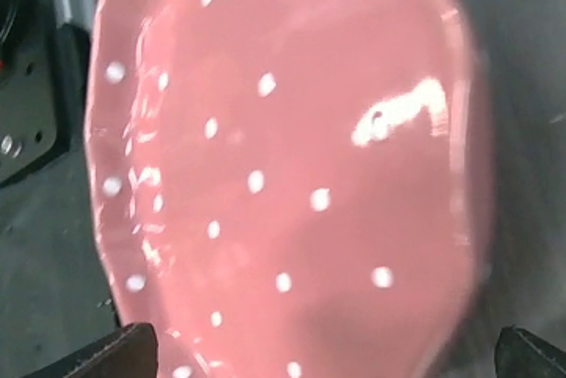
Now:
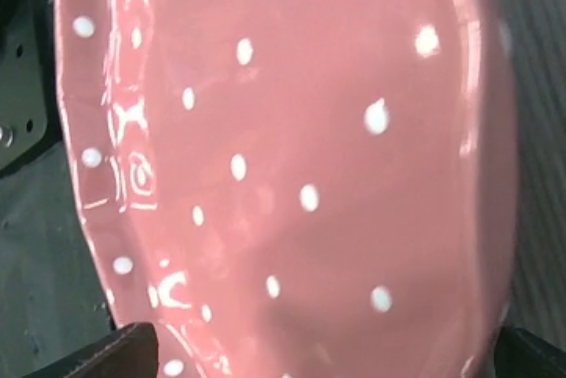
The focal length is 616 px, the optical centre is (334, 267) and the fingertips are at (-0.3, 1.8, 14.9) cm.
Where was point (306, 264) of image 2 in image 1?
[316, 257]
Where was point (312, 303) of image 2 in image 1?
[320, 292]
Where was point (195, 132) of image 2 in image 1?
[213, 159]
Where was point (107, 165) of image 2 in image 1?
[127, 190]
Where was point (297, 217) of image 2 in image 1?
[308, 216]
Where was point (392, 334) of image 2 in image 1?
[393, 312]
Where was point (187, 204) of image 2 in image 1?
[204, 220]
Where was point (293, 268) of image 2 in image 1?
[304, 263]
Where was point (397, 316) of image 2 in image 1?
[396, 295]
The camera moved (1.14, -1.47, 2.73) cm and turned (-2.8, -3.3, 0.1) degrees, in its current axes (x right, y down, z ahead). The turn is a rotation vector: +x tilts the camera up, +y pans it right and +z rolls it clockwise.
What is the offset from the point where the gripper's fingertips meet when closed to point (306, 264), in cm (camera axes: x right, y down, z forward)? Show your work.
In image 1: (316, 257)
Lens distortion: small
Corrected for the turn = (316, 257) rotated by (2.8, 3.3, -0.1) degrees = (351, 227)
Disparity in x = 351 - 306 = 45 px
Pixels from centre = 351 - 334 = 17 px
Depth = (focal length × move right - pixels from centre × move ahead) / disparity = (616 × 1.14 - 17 × 2.73) / 45 = (702.24 - 46.41) / 45 = 655.83 / 45 = 14.6 cm
Right of the camera = (x - centre x) × depth / focal length = (306 - 334) × 14.6 / 616 = -0.7 cm
Down from the camera = (y - centre y) × depth / focal length = (264 - 267) × 14.6 / 616 = -0.1 cm
Offset = (right, down, depth) - fingertips = (-0.7, -0.1, 14.6) - (-0.3, 1.8, 14.9) = (-0.4, -1.9, -0.3) cm
Would the fingertips close on that exact spot? maybe
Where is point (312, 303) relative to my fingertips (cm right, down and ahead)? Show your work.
In image 1: (320, 292)
Lens distortion: small
Corrected for the turn = (320, 292) rotated by (2.8, 3.3, -0.1) degrees = (356, 262)
Disparity in x = 356 - 312 = 44 px
Pixels from centre = 356 - 334 = 22 px
Depth = (focal length × move right - pixels from centre × move ahead) / disparity = (616 × 1.14 - 22 × 2.73) / 44 = (702.24 - 60.06) / 44 = 642.18 / 44 = 14.6 cm
Right of the camera = (x - centre x) × depth / focal length = (312 - 334) × 14.6 / 616 = -0.5 cm
Down from the camera = (y - centre y) × depth / focal length = (303 - 267) × 14.6 / 616 = 0.9 cm
Offset = (right, down, depth) - fingertips = (-0.5, 0.9, 14.6) - (-0.3, 1.8, 14.9) = (-0.2, -0.9, -0.3) cm
Would the fingertips close on that exact spot? maybe
